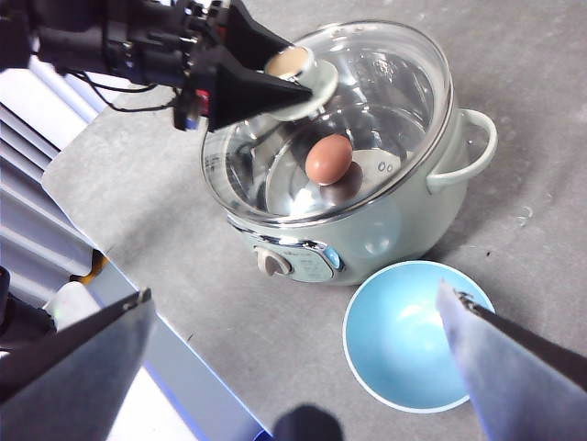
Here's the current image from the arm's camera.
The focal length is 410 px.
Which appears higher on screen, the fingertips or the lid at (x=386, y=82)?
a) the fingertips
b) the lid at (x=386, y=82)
b
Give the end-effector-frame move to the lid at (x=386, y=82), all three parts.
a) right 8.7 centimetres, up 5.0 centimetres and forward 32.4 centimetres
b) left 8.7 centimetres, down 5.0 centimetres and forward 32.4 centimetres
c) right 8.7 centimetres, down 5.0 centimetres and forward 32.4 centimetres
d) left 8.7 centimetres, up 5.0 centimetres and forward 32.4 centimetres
a
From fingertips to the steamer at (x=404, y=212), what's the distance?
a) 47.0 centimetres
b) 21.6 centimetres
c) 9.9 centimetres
b
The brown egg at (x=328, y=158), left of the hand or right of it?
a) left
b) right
b
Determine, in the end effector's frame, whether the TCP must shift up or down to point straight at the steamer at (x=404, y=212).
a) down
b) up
a
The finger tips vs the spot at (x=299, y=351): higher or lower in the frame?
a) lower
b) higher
b
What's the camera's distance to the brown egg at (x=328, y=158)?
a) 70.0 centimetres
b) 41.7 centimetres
b
